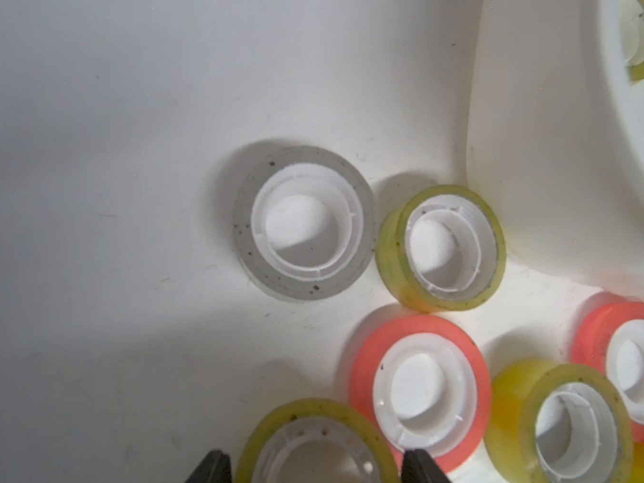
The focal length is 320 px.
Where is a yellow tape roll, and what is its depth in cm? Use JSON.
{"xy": [561, 448], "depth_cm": 13.1}
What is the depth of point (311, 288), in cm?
9.9
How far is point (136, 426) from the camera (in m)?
0.101
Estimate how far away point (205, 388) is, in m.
0.106
